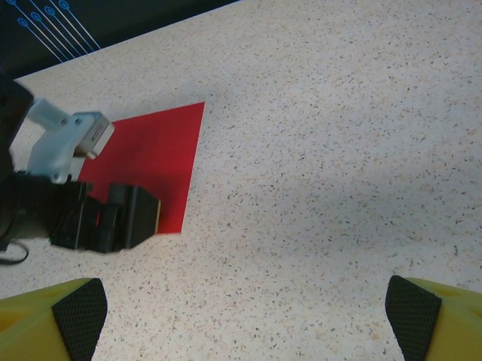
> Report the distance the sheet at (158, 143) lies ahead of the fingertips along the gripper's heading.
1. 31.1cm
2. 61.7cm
1
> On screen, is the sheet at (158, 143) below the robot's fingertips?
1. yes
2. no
2
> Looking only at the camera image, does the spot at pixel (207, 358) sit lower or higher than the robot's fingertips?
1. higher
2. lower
2
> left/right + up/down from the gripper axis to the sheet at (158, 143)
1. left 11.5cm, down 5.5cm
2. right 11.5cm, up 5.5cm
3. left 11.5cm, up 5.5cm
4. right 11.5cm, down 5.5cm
1
